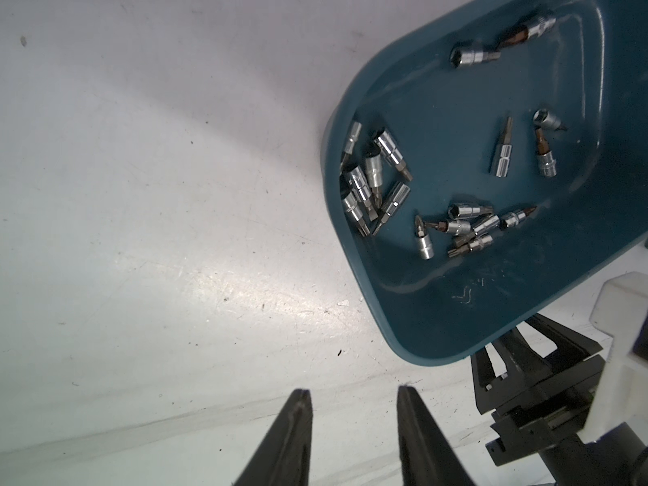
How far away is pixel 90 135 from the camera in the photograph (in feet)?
0.44

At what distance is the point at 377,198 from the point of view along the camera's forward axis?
17.7 cm

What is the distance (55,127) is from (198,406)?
0.18 meters

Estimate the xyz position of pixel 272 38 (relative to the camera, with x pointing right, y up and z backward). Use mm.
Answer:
(-25, 96, -138)

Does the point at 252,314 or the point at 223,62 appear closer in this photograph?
the point at 223,62

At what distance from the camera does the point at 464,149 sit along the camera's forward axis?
18.7 cm

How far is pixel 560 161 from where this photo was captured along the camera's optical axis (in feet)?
0.70

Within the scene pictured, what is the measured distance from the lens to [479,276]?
20.5 cm

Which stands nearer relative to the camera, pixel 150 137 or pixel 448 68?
pixel 150 137

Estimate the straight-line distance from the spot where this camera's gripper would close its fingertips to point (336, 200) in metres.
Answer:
0.07

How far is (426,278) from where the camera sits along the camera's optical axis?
21.5 cm

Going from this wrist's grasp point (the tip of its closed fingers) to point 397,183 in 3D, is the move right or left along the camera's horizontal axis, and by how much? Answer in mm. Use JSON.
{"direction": "right", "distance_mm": 44}

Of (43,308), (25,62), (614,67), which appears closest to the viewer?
(25,62)

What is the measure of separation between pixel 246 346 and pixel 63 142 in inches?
5.85

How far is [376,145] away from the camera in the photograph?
0.16m

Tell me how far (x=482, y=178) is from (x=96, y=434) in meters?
0.32

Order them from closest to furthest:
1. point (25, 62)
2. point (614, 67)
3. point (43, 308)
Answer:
point (25, 62) → point (43, 308) → point (614, 67)

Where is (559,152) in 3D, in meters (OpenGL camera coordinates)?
(0.190, 0.068, -0.209)

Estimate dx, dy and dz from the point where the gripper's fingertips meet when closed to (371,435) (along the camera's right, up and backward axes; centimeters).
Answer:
(4.6, -14.2, -19.2)

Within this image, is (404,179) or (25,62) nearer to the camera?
(25,62)

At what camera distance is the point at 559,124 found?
191 millimetres

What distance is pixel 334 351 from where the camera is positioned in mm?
228

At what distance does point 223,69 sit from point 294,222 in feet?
0.28

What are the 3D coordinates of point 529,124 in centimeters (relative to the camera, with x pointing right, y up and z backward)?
(15.2, 8.2, -19.3)

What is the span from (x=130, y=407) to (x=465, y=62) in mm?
302

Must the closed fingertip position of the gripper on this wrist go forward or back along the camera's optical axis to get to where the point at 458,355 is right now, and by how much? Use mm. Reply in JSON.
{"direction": "forward", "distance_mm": 70}

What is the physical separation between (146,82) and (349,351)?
21.5 cm
